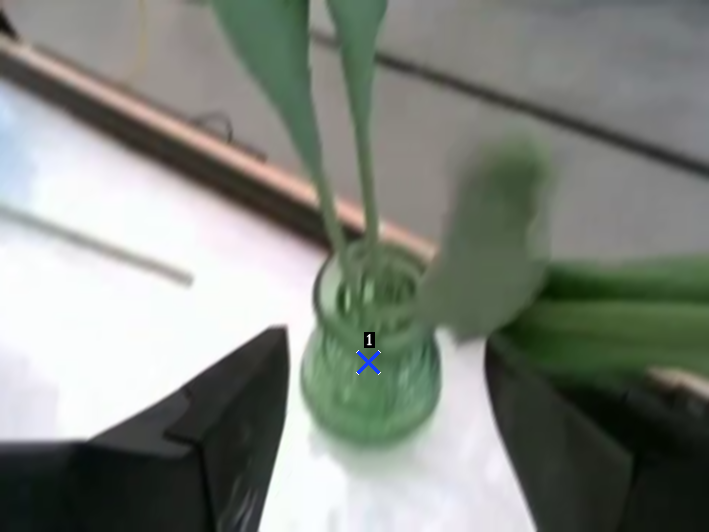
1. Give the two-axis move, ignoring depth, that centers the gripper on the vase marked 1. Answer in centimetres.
0.0 centimeters to the left, then 5.6 centimeters down.
